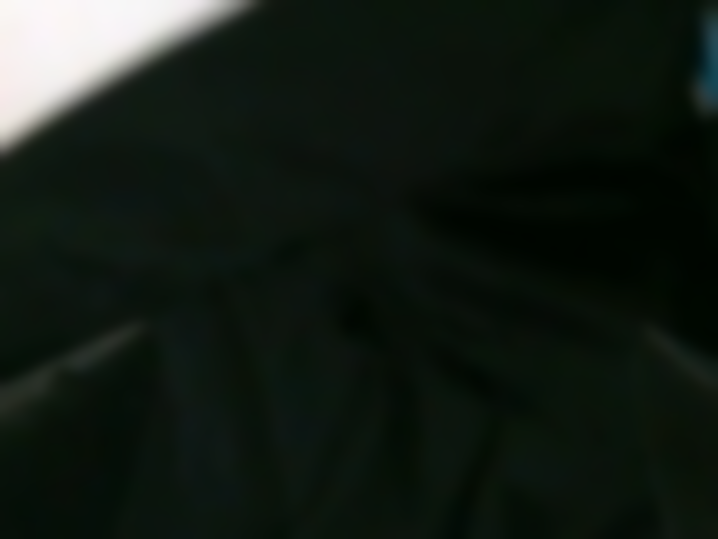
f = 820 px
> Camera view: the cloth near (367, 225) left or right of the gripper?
left
